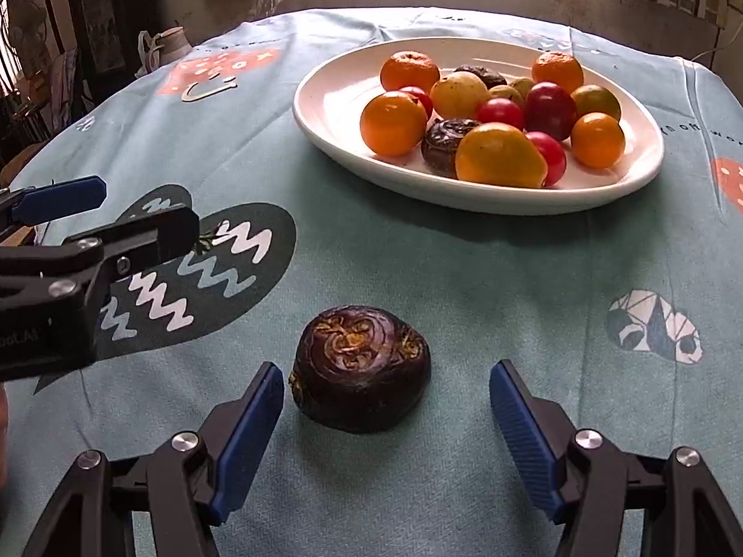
Operator: how far and which way, in camera directions (left/right, up/down, forward/back), is the small red tomato at (545, 142) from the dark passion fruit at (362, 364)? Report lengths in cm. Roughly is fine.
Robot: 9 cm right, then 9 cm up, then 6 cm forward.
Operator: In the picture, would the smooth orange fruit at (392, 118) be moved right or left to get to the small red tomato at (545, 142)?
Robot: Right.
Operator: Which vertical direction in the frame gets the smooth orange fruit at (392, 118) over to the dark passion fruit at (362, 364)?
Robot: Down.
Operator: For a robot that picked up the small red tomato at (545, 142), which way would it carry it to reach the white plate at (332, 96), left or right in the frame?
Robot: Left.
